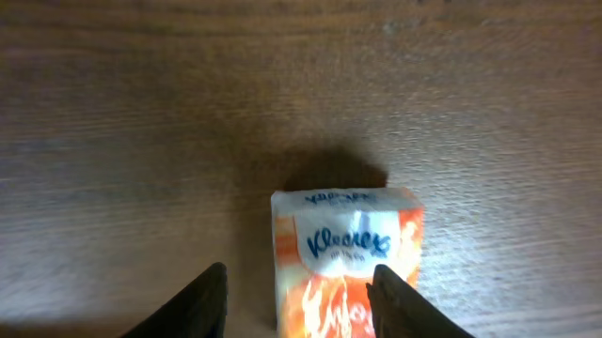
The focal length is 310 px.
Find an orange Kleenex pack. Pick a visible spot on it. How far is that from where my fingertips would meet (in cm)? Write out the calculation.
Where the fingertips would meet: at (297, 279), depth ≈ 9.5 cm
Orange Kleenex pack: at (345, 230), depth ≈ 9.5 cm
Ahead = object depth - fingertip depth = 9.5 - 9.5 = 0.0 cm
Right of the fingertips ≈ 1.5 cm
Down from the fingertips ≈ -1.5 cm
Distance = √(ahead² + right² + down²) = √(0.0² + 1.5² + (-1.5)²) = 2.1 cm
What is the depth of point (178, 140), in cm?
11.2
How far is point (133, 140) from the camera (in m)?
0.110
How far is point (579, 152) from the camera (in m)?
0.135
